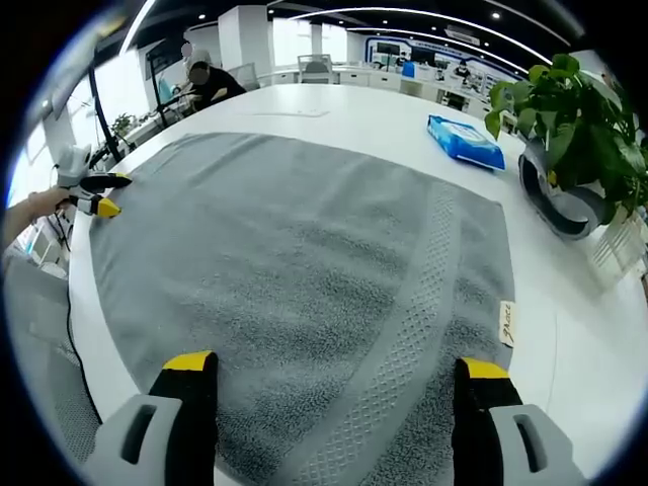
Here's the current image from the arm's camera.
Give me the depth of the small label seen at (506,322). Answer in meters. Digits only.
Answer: 0.118
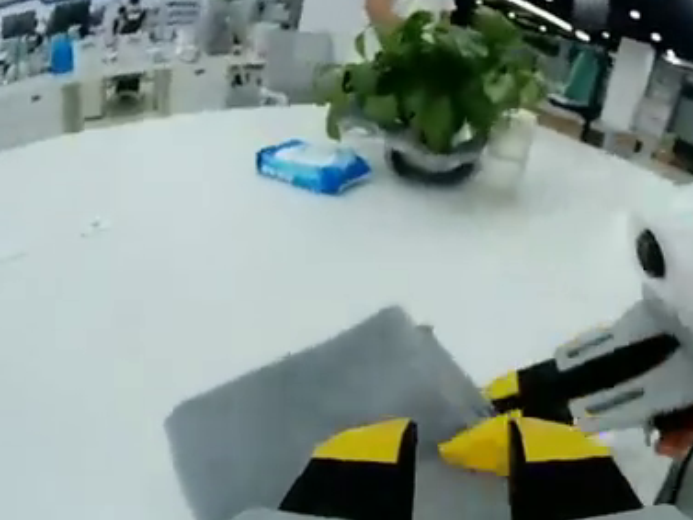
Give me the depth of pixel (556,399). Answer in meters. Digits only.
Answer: 0.154
